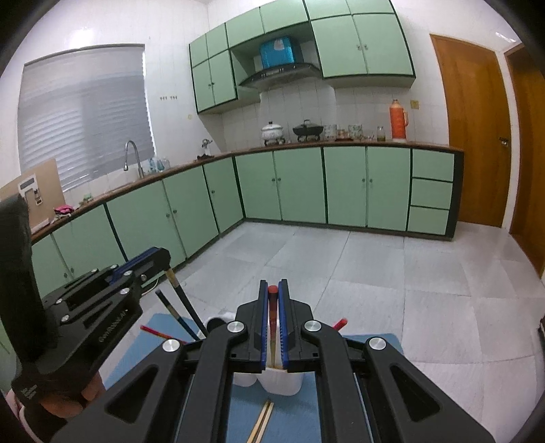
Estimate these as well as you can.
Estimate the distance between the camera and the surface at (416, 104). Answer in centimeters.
136 centimeters
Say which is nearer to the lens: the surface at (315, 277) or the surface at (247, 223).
the surface at (315, 277)
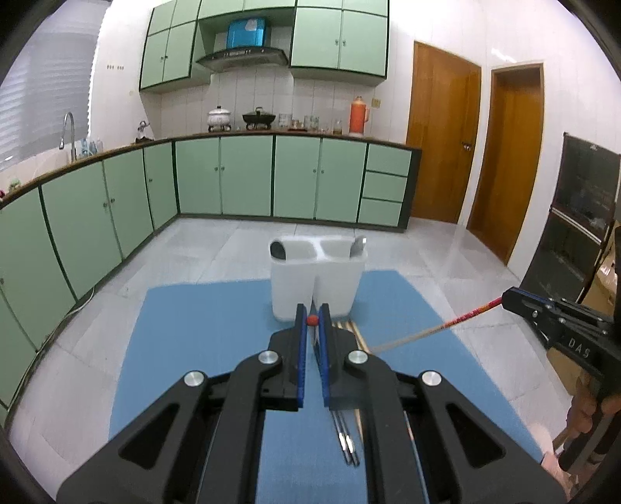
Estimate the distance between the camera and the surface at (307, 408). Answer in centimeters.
25 centimeters
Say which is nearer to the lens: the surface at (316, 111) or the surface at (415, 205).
the surface at (316, 111)
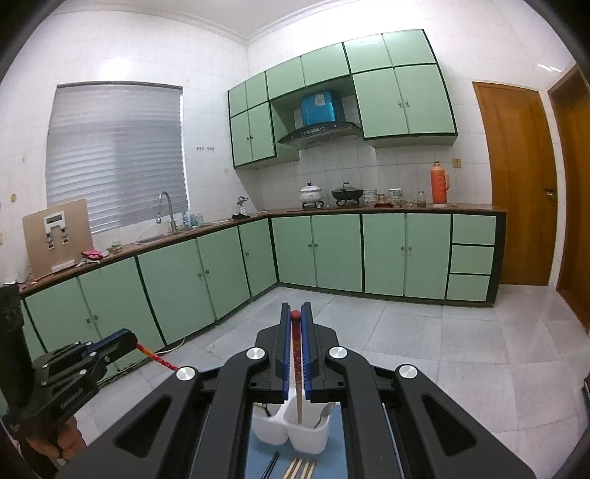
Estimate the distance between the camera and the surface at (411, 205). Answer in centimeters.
158 centimeters
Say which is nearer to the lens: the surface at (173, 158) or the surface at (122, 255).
the surface at (122, 255)
